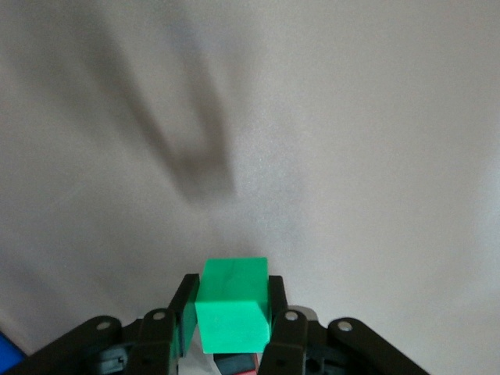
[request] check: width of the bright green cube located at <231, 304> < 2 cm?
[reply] no
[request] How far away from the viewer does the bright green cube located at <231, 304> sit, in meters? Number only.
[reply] 0.13
